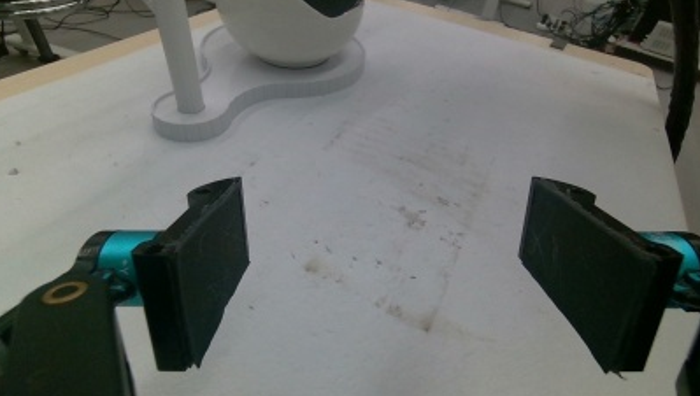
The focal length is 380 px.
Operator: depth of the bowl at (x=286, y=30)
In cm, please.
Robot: 31.8
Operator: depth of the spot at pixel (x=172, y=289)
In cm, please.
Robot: 7.0
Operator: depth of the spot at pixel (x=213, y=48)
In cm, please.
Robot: 38.5
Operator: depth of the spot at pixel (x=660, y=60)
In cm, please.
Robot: 228.0
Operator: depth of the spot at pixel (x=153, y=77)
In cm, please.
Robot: 35.4
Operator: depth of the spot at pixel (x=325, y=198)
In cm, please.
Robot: 25.9
